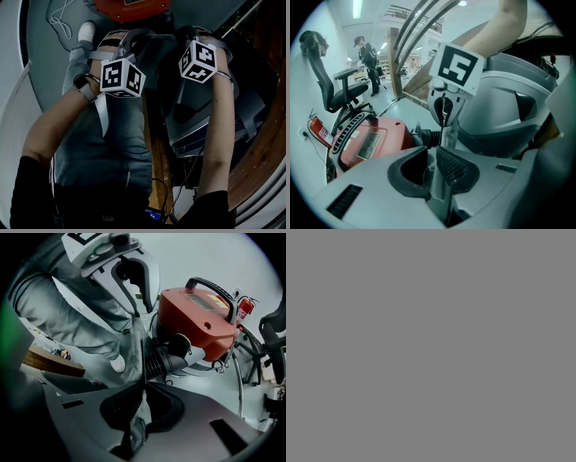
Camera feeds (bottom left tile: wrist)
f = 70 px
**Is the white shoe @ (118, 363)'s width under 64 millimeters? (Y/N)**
N

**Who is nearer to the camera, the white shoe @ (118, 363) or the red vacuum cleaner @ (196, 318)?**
The red vacuum cleaner, it seems.

